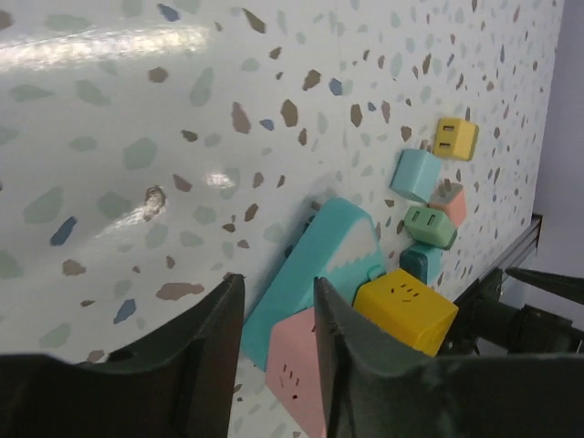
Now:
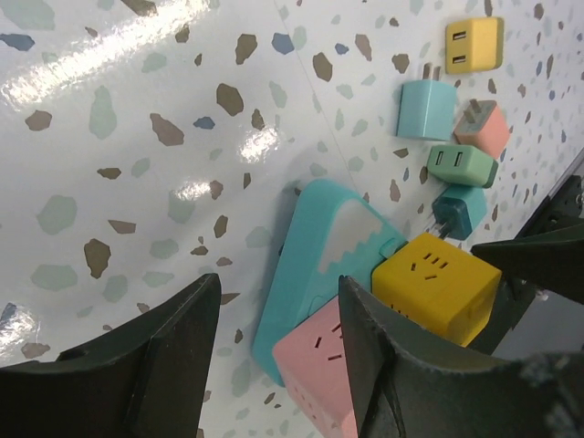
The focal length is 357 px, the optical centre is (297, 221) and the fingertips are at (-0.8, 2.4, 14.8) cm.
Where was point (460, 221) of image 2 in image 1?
[420, 272]
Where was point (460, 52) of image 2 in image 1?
[446, 140]
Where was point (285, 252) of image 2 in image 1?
[296, 250]
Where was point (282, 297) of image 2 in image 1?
[286, 287]
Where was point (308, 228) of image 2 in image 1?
[324, 233]
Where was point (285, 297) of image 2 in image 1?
[289, 286]
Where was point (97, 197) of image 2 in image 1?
[173, 152]
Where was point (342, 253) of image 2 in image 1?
[345, 261]
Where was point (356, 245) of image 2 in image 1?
[355, 259]
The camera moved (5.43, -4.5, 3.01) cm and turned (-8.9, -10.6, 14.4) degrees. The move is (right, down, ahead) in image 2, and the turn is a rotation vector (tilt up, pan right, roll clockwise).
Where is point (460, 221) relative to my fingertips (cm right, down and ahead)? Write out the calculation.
In image 1: (420, 272)
Lens distortion: small
Corrected for the turn = (420, 272) rotated by (8.9, 10.6, -14.4) degrees = (501, 175)
Disparity in y = 175 - 221 = -46 px
Pixels from centre = 175 - 221 = -46 px
Depth = (focal length × move down - pixels from centre × move ahead) / disparity = (357 × (-4.5) - (-46) × 3.01) / (-46) = (-1606.5 - (-138.46)) / (-46) = -1468.04 / (-46) = 31.9 cm
Right of the camera = (x - centre x) × depth / focal length = (460 - 297) × 31.9 / 357 = 14.6 cm
Down from the camera = (y - centre y) × depth / focal length = (221 - 221) × 31.9 / 357 = 0.0 cm
Offset = (right, down, depth) - fingertips = (14.6, 0.0, 31.9) - (-0.8, 2.4, 14.8) = (15.4, -2.4, 17.1) cm
Would closing now pinch that exact spot? no
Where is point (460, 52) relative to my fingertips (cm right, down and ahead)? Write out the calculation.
In image 1: (446, 140)
Lens distortion: small
Corrected for the turn = (446, 140) rotated by (8.9, 10.6, -14.4) degrees = (505, 17)
Disparity in x = 505 - 460 = 45 px
Pixels from centre = 505 - 297 = 208 px
Depth = (focal length × move right - pixels from centre × move ahead) / disparity = (357 × 5.43 - 208 × 3.01) / 45 = (1938.51 - 626.08) / 45 = 1312.43 / 45 = 29.2 cm
Right of the camera ≈ 13.4 cm
Down from the camera ≈ -14.0 cm
Offset = (right, down, depth) - fingertips = (13.4, -14.0, 29.2) - (-0.8, 2.4, 14.8) = (14.2, -16.4, 14.4) cm
Would closing now pinch that exact spot? no
